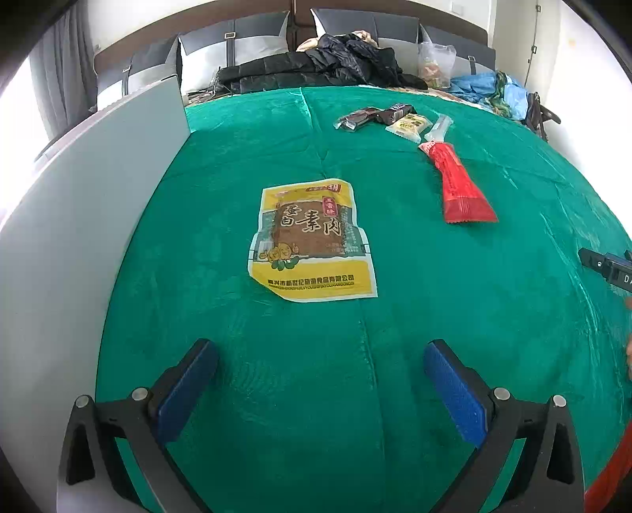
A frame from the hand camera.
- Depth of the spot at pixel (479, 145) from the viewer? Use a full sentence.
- Looking through the camera, the spot at pixel (479, 145) is about 26.8 centimetres away.
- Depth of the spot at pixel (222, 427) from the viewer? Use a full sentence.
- Looking through the camera, the spot at pixel (222, 427) is about 8.7 centimetres away.
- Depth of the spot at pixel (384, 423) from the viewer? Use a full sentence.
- Looking through the camera, the spot at pixel (384, 423) is about 8.9 centimetres away.
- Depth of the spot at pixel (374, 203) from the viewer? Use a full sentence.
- Looking through the camera, the spot at pixel (374, 203) is about 17.2 centimetres away.
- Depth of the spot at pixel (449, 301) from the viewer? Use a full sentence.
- Looking through the camera, the spot at pixel (449, 301) is about 12.4 centimetres away.
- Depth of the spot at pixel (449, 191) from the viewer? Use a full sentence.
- Looking through the camera, the spot at pixel (449, 191) is about 16.5 centimetres away.
